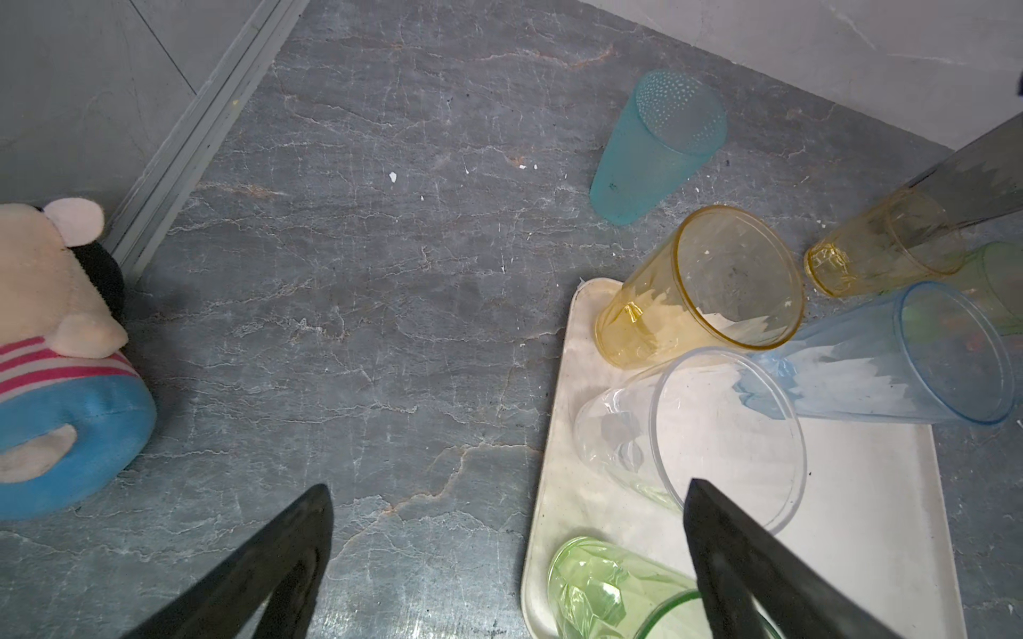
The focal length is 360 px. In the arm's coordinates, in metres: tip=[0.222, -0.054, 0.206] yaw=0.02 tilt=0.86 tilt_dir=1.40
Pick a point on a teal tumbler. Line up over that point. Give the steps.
Teal tumbler: at (669, 131)
Where the gripper would land: (457, 473)
Error right in the picture ≈ 0.137 m
Error up in the picture ≈ 0.223 m
Picture right, in the arm's axes = (cos(yaw), sin(yaw)) = (cos(0.02), sin(0.02)) = (1.000, 0.020)
Picture up, in the arm's axes = (-sin(yaw), cos(yaw)) = (-0.020, 1.000)
Move = error right * picture right + error up * picture up = 0.137 * (1.000, 0.020) + 0.223 * (-0.020, 1.000) = (0.133, 0.226) m
Target = tip + move = (0.222, -0.054) + (0.133, 0.226) = (0.355, 0.172) m
Length of the move = sqrt(0.133^2 + 0.226^2) = 0.262 m
Lined up to begin with (within 0.02 m)? 0.262 >= 0.02, so no
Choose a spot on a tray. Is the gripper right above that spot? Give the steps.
Tray: at (868, 526)
Where the gripper would land: (457, 473)
Error right in the picture ≈ 0.369 m
Error up in the picture ≈ -0.046 m
Picture right, in the arm's axes = (cos(yaw), sin(yaw)) = (cos(0.02), sin(0.02)) = (1.000, 0.020)
Picture up, in the arm's axes = (-sin(yaw), cos(yaw)) = (-0.020, 1.000)
Move = error right * picture right + error up * picture up = 0.369 * (1.000, 0.020) + (-0.046) * (-0.020, 1.000) = (0.370, -0.039) m
Target = tip + move = (0.222, -0.054) + (0.370, -0.039) = (0.592, -0.093) m
Length of the move = sqrt(0.370^2 + (-0.039)^2) = 0.372 m
Lined up (within 0.02 m)? 0.372 >= 0.02, so no
